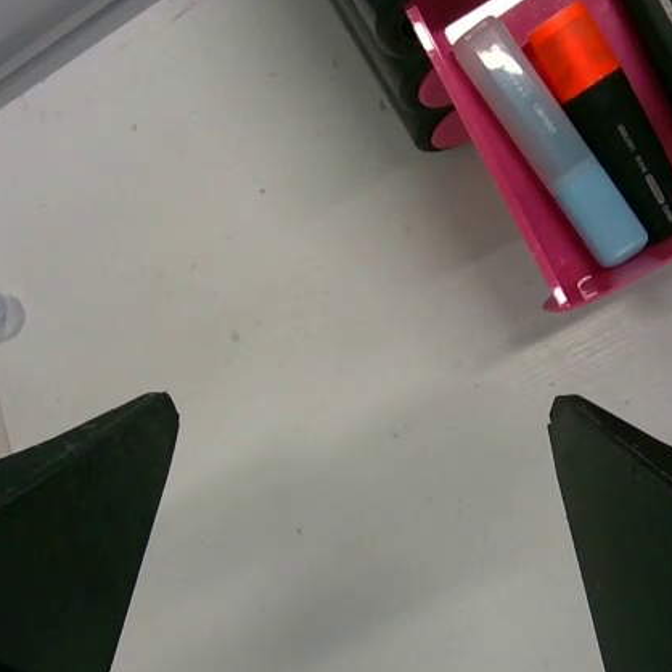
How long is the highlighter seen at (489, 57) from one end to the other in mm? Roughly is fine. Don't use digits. one hundred thirteen millimetres
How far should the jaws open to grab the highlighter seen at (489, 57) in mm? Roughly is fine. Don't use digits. twenty-two millimetres
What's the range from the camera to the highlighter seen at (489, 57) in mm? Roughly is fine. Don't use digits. two hundred fifty-two millimetres
